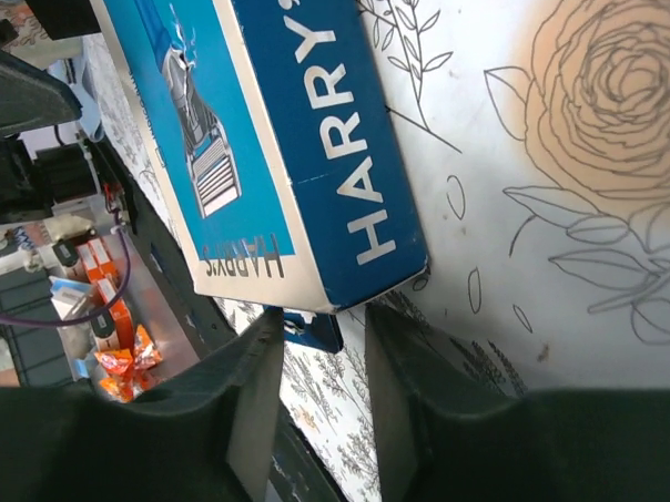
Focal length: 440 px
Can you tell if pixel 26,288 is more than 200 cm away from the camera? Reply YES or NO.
YES
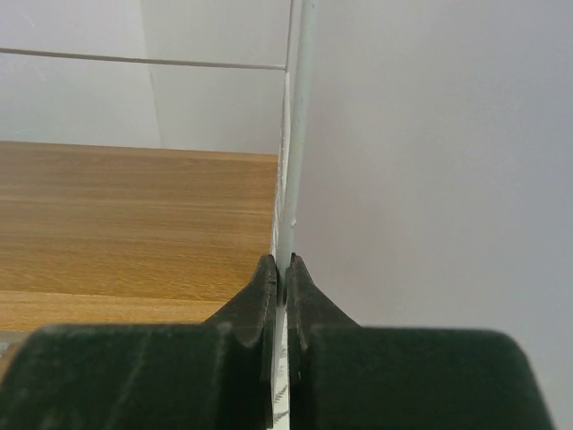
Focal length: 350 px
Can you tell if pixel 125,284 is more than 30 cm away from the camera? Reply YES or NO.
NO
